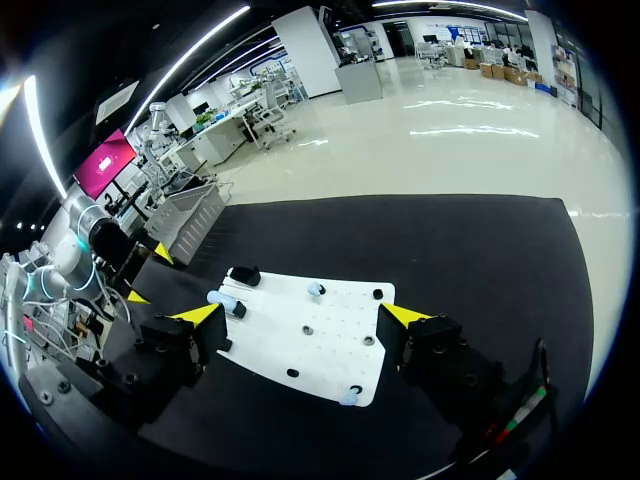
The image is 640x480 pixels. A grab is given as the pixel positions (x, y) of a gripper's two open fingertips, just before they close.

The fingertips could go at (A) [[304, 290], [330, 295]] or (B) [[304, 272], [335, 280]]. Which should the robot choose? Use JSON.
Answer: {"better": "A", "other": "misses"}

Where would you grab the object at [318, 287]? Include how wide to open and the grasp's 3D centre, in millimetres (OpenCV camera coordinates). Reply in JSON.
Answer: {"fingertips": [[306, 300], [329, 282]], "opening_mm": 41, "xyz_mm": [13, 80, 284]}

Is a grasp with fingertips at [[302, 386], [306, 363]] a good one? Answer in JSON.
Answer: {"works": false, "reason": "slips"}

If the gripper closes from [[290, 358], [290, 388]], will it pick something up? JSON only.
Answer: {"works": true}

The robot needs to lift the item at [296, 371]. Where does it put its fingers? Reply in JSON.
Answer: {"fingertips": [[292, 385], [296, 361]]}

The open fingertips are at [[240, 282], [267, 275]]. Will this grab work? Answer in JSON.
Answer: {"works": false, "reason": "finger_hits_object"}

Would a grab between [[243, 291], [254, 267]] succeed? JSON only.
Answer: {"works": true}

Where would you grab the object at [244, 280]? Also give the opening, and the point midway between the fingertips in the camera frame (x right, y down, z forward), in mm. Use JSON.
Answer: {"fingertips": [[239, 291], [249, 265]], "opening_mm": 51, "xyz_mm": [-110, 77, 350]}

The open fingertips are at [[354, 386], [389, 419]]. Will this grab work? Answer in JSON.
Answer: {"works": false, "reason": "slips"}

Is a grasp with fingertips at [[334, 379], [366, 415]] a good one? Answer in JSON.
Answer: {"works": true}

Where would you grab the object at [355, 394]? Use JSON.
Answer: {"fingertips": [[331, 389], [373, 402]]}

